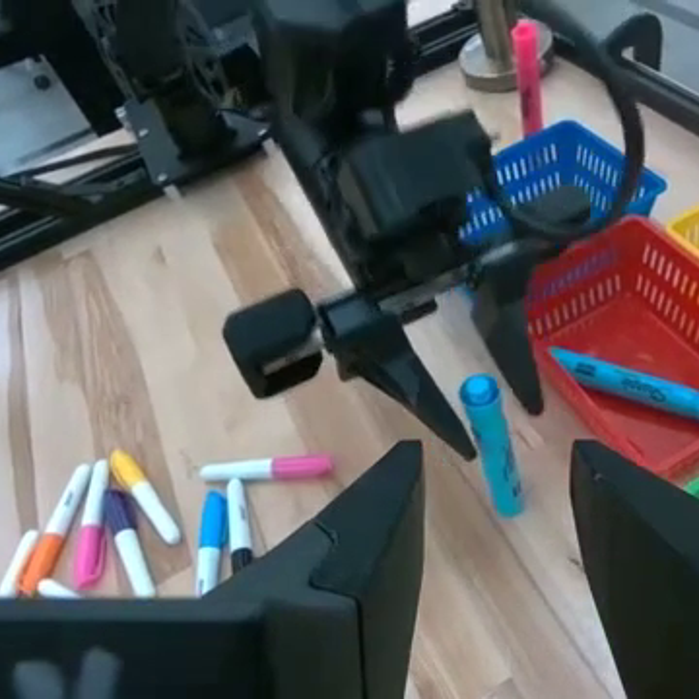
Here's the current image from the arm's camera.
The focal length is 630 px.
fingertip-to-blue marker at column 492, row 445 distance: 18.4 centimetres
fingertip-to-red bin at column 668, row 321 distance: 33.1 centimetres
